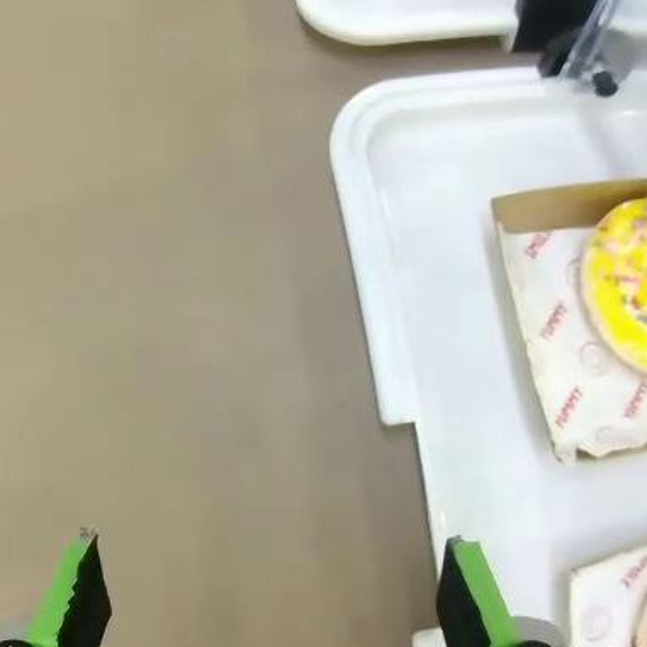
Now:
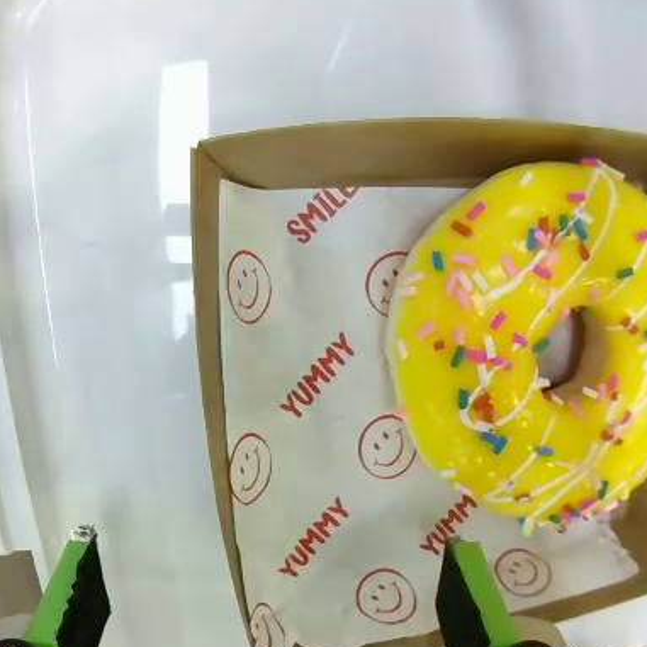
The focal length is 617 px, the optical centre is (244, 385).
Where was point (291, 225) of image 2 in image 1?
[526, 251]
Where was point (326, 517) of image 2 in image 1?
[572, 396]
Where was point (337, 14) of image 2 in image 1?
[526, 152]
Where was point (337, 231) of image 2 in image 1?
[546, 253]
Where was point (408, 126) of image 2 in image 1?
[572, 188]
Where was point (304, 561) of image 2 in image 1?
[566, 420]
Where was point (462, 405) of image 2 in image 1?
[625, 302]
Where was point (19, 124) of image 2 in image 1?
[390, 205]
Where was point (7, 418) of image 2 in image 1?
[406, 340]
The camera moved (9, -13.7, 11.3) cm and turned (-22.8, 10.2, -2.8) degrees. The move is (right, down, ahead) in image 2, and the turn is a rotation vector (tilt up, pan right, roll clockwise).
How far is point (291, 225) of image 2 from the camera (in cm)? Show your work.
Same point in image 1: (526, 251)
Lens distortion: too large to triangulate
Depth ≈ 15.4 cm
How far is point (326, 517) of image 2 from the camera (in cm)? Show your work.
Same point in image 1: (572, 396)
Lens distortion: too large to triangulate
Depth ≈ 16.8 cm
